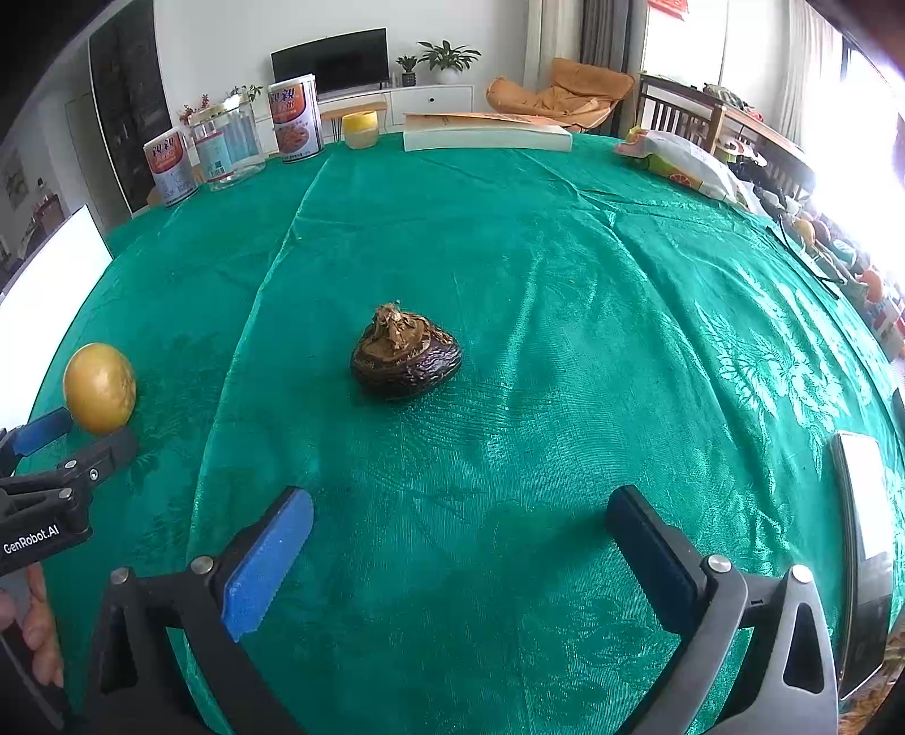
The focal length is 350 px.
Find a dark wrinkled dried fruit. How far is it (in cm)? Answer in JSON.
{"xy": [406, 357], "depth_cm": 11.7}
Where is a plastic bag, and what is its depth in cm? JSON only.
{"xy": [684, 161], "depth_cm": 28.4}
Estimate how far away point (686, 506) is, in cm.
10.7
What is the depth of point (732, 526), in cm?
9.9
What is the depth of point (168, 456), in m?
0.12
